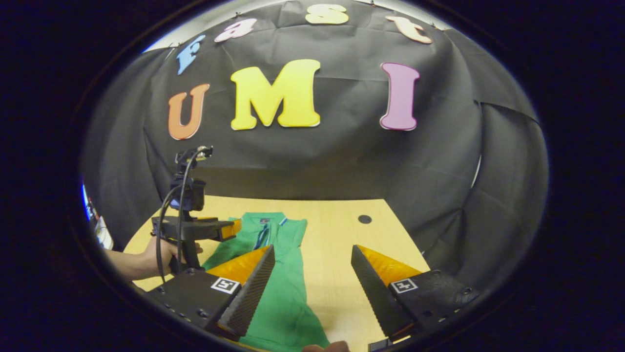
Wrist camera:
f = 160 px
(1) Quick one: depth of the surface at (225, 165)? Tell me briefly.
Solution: The surface at (225, 165) is at a depth of 568 mm.
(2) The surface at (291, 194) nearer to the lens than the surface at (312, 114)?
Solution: Nope
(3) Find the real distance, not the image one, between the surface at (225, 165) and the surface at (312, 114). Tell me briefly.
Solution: Going straight from the surface at (225, 165) to the surface at (312, 114) covers 409 mm.
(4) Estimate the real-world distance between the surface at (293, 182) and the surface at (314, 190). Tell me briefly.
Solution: The surface at (293, 182) and the surface at (314, 190) sit about 97 mm from each other.
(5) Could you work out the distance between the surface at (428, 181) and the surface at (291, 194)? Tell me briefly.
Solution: Between the surface at (428, 181) and the surface at (291, 194), the distance is 604 mm.
